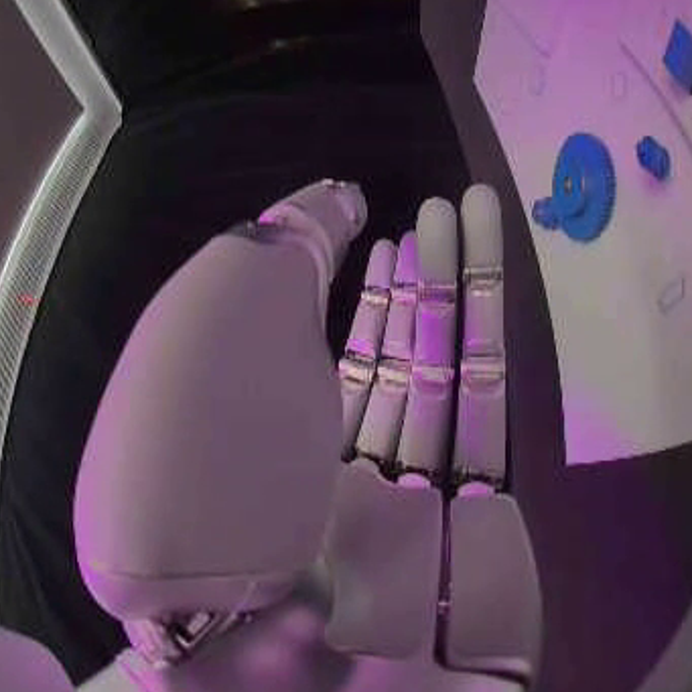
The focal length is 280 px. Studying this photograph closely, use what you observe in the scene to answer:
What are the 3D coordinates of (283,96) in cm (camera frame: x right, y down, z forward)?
(-20.1, -70.7, 78.4)

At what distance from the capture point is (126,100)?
874mm

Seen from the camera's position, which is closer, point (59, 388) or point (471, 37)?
point (471, 37)

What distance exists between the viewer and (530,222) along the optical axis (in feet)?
0.794

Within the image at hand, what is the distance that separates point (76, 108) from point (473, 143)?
5.353 ft

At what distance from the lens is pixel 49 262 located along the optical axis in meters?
0.707

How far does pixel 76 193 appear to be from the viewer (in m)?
0.772

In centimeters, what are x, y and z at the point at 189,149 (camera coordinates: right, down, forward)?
(-55.8, -57.2, 77.6)

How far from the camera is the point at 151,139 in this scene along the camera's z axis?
823 millimetres

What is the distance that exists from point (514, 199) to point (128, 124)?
1.584m

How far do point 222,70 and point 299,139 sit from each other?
62.2 centimetres

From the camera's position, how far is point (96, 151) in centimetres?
81.6

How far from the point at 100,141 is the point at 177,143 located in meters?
0.588

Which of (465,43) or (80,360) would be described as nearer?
(465,43)

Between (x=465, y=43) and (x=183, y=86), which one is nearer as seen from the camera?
(x=465, y=43)

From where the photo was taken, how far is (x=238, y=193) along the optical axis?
2.304 ft

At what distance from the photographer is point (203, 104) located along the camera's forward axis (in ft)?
2.720

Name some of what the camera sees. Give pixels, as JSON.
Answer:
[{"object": "board", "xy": [615, 339]}, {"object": "gear", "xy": [577, 185]}]
